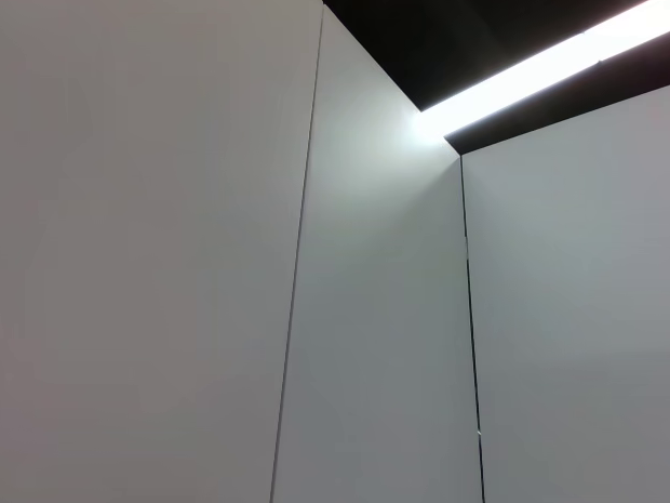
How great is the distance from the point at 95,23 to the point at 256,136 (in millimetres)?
199

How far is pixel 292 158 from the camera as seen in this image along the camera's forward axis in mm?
740

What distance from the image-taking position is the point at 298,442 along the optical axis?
2.042 feet

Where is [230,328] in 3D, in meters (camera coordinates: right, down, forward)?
(-0.092, 0.068, 0.581)

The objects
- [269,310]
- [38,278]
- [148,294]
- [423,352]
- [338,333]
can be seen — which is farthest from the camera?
[423,352]

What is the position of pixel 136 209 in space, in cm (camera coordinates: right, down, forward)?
(-15.8, -3.4, 52.5)

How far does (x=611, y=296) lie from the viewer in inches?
36.61

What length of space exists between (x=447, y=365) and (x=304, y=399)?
364 mm

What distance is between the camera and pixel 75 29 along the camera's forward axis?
521 millimetres

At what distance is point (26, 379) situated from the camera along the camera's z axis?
41.4cm

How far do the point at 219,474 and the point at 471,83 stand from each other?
278.0 cm

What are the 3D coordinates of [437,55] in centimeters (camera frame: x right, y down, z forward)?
(50.2, -96.4, 326.6)

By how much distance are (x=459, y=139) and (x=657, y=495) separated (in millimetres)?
2991

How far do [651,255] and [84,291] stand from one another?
0.758m

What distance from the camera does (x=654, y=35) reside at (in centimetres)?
253.4

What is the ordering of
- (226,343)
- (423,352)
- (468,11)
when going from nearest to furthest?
1. (226,343)
2. (423,352)
3. (468,11)

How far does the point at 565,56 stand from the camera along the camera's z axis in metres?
2.738

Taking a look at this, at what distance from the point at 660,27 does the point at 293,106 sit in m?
2.250

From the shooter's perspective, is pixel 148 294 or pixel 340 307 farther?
pixel 340 307

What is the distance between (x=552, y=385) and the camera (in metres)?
0.936

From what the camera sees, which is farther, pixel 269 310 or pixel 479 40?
pixel 479 40

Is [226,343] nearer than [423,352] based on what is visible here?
Yes

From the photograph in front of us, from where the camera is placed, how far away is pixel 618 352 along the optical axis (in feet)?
2.928
